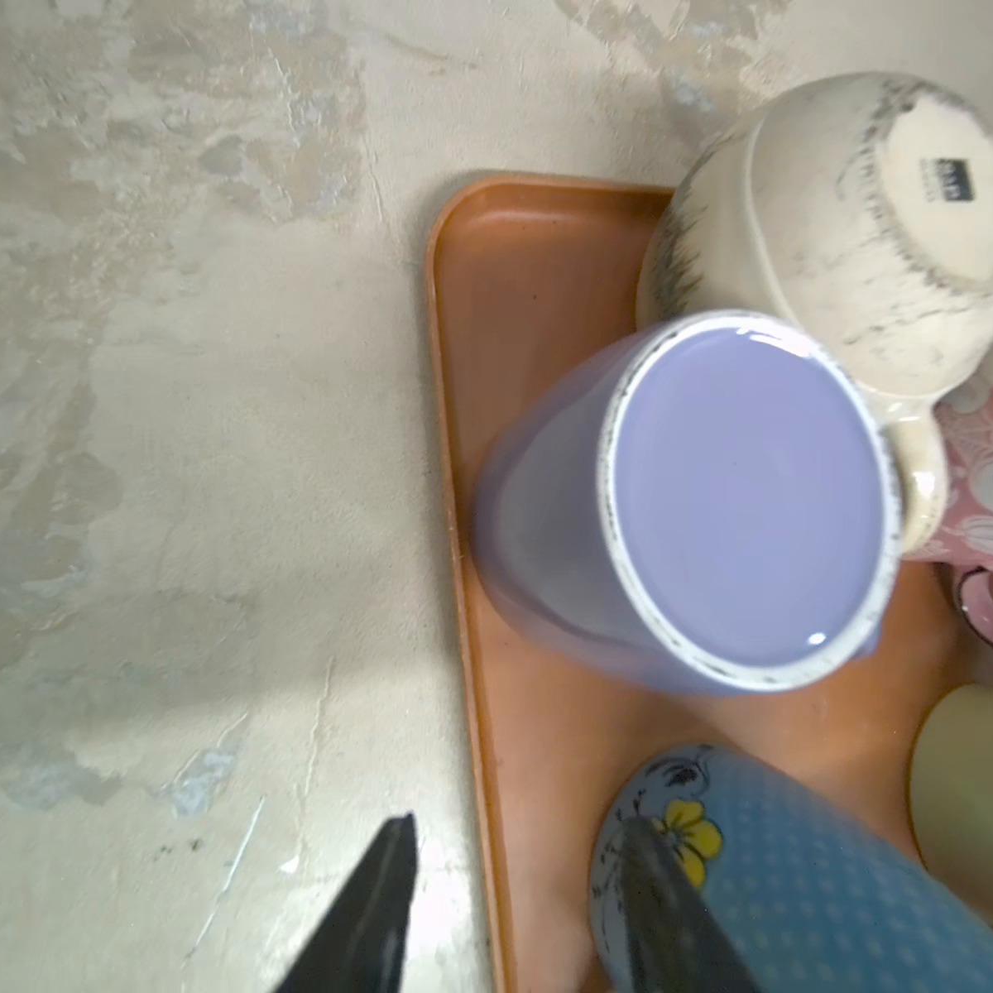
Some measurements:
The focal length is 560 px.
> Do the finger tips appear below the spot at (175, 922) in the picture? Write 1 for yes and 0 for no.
0
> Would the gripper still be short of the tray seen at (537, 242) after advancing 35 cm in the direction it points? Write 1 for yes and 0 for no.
0
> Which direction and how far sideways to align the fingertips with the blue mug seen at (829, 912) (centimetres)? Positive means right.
7.0
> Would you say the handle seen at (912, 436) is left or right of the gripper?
right
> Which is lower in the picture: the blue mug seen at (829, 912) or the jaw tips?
the blue mug seen at (829, 912)
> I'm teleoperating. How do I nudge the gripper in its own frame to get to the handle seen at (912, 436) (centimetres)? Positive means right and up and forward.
(11.4, 2.7, 8.4)
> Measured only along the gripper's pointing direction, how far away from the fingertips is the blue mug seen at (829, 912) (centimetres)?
0.8
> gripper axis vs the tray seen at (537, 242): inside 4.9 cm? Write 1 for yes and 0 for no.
0
